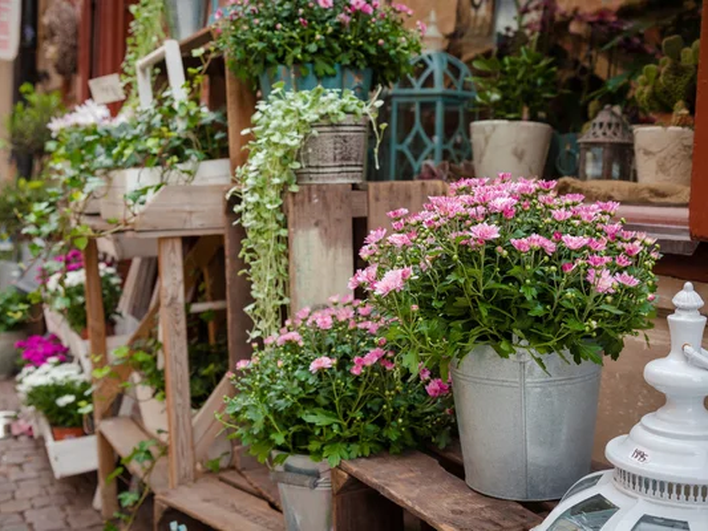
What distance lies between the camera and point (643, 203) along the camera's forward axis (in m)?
2.71

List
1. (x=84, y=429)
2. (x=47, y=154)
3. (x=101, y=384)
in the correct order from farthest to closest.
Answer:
(x=47, y=154) > (x=84, y=429) > (x=101, y=384)

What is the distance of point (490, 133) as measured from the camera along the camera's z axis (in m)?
3.17

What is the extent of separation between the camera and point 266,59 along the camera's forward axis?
107 inches

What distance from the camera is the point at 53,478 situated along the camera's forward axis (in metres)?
4.57

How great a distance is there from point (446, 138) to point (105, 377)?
1851mm

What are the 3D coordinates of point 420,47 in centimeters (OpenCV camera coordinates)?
(24, -78, 297)

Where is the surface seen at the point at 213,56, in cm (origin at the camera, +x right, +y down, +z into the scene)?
(-52, -77, 307)

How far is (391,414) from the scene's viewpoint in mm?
2146

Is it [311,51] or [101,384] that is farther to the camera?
[101,384]

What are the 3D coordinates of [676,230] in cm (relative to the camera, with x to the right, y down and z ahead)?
(88, -10, 227)

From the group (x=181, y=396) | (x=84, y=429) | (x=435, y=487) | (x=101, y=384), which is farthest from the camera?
(x=84, y=429)

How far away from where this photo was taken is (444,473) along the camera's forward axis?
198 cm

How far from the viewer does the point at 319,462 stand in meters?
2.20

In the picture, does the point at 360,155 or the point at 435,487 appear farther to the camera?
the point at 360,155

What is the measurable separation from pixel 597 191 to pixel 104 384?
231 cm

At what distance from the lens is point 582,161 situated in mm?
3040

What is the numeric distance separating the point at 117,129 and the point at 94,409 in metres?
1.36

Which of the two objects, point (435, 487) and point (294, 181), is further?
point (294, 181)

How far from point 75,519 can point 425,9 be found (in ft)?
9.54

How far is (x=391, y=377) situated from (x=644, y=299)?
29.3 inches

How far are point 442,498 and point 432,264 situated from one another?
0.52 metres

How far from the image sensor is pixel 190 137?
3147 millimetres
